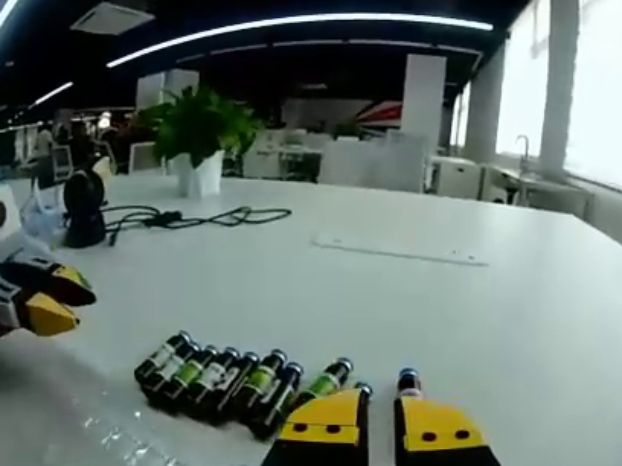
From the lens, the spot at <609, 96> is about 3.5 ft away.
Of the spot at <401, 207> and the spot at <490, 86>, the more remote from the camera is the spot at <490, 86>.
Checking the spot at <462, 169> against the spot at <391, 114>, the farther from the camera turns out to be the spot at <391, 114>.
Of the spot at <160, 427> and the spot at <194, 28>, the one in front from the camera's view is the spot at <160, 427>.
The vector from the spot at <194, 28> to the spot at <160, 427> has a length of 18.4 ft.
